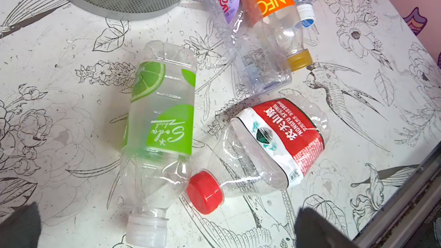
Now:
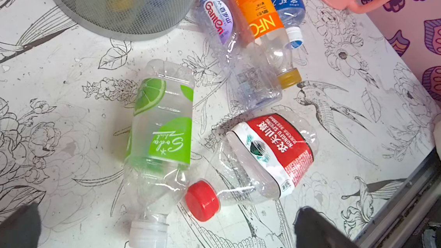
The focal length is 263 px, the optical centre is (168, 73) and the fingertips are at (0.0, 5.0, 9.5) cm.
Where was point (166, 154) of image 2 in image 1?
[165, 145]
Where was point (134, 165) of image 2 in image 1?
[131, 157]
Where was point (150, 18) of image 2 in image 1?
out of view
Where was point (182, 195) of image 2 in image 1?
[183, 187]
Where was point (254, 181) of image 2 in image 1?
[260, 171]
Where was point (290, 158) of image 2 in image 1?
[299, 147]
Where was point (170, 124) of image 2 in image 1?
[169, 111]
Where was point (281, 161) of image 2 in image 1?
[290, 149]
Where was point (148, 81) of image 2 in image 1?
[146, 65]
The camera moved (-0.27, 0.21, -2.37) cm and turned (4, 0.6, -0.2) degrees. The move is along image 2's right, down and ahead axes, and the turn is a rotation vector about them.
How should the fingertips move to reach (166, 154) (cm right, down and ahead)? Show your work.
Same point in image 1: (165, 145)
Lens distortion: small, but non-square pixels can throw off triangulation
Depth: about 23.4 cm
Right of the camera: about -0.2 cm
Down from the camera: about 6.8 cm
From the fingertips = (right, down, depth) - fingertips = (-0.2, 6.8, 23.4) - (0.0, 5.0, 9.5) = (-0.2, 1.8, 13.9) cm
Between the fingers? no
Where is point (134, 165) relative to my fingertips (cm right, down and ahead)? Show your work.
Same point in image 1: (131, 157)
Lens distortion: small
Corrected for the turn = (131, 157) rotated by (-4, -0.6, 0.2) degrees = (127, 178)
Shift in y = 178 - 165 = 13 px
Pixels from centre = 178 - 73 = 105 px
Depth = (focal length * move down - pixels from centre * move ahead) / shift = (263 * 0.21 - 105 * (-2.37)) / 13 = (55.23 - (-248.85)) / 13 = 304.08 / 13 = 23.4 cm
Right of the camera: about -3.0 cm
Down from the camera: about 7.7 cm
From the fingertips = (right, down, depth) - fingertips = (-3.0, 7.7, 23.4) - (0.0, 5.0, 9.5) = (-3.0, 2.7, 13.9) cm
Between the fingers? no
